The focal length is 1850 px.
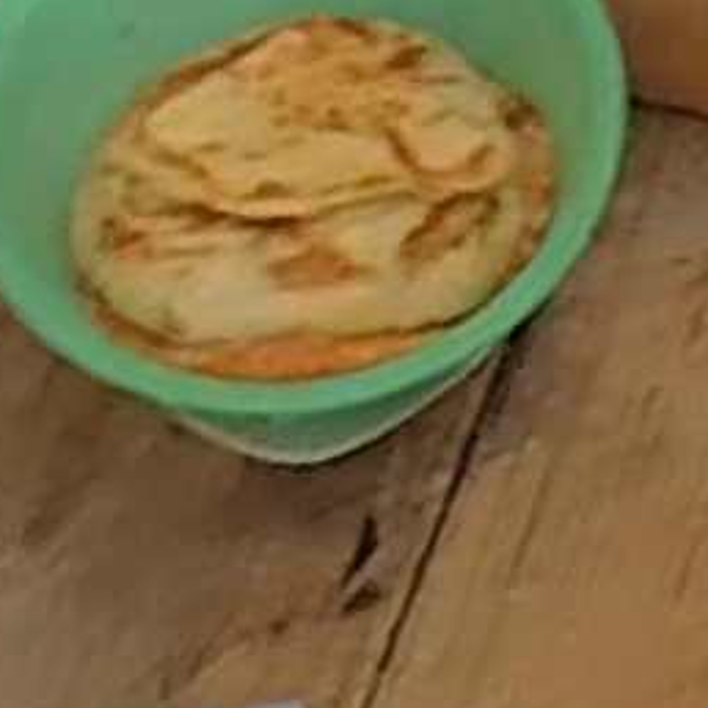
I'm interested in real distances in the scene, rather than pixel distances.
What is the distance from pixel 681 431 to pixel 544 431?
2.06 inches

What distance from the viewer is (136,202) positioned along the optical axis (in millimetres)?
679

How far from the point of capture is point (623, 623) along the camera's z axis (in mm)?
657

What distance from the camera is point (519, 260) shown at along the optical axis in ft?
2.168

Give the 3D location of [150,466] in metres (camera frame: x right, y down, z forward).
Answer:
(-0.077, 0.043, 0.707)

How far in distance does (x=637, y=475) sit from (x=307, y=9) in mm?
222

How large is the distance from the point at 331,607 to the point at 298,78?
195 mm

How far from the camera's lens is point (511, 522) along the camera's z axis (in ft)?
2.247

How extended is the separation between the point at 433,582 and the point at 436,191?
0.141m

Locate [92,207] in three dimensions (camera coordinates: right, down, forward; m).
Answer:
(-0.095, -0.053, 0.692)

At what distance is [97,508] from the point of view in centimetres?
70.3

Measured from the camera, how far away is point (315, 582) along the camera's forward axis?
681 mm

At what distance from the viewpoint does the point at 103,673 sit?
2.208ft

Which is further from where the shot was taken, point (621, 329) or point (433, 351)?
point (621, 329)

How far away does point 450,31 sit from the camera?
2.373ft

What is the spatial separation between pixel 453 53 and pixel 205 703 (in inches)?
10.36

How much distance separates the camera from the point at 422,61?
711mm

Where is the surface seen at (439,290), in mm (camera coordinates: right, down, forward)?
(30, -22, 648)
